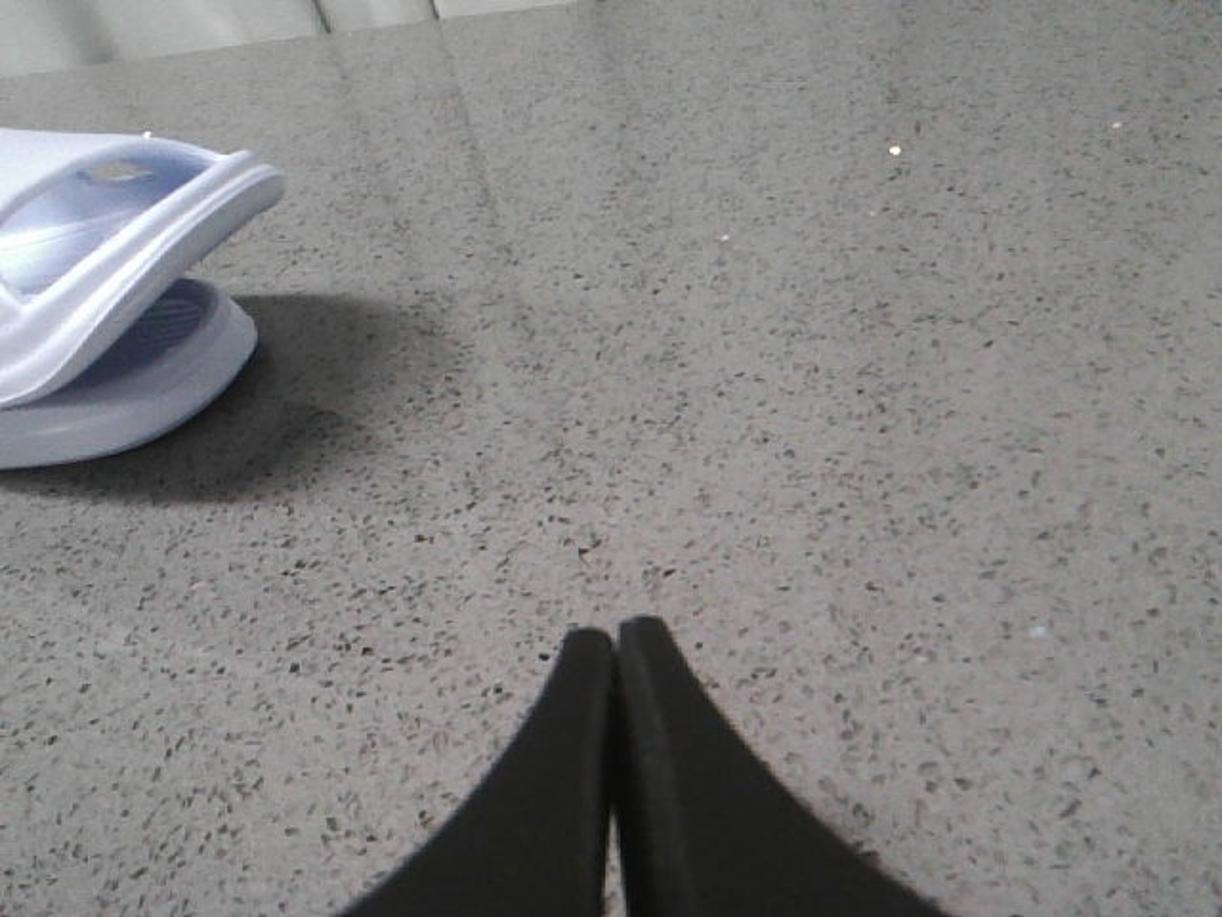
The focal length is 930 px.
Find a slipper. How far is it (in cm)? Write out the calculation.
Position in the image: (188, 344)
Endpoints: (23, 467), (239, 309)
Span in pixels = sqrt((239 - 23)**2 + (467 - 309)**2) = 268 px
Actual span ~ 7.8 cm
Distance from the camera = focal length * actual span / span in pixels = 930 * 7.8 / 268 = 27.1 cm
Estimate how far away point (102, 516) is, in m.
0.27
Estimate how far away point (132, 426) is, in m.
0.27
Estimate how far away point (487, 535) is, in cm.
23.8
